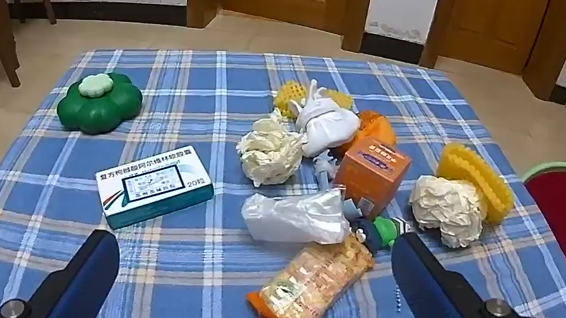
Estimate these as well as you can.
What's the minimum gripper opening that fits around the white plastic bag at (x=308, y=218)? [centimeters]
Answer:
3.1
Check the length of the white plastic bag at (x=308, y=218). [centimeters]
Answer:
6.6
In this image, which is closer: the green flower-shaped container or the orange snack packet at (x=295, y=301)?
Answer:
orange snack packet
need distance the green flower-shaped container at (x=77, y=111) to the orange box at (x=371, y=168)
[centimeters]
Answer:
28.4
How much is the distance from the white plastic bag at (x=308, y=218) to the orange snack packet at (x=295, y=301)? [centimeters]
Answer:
5.6
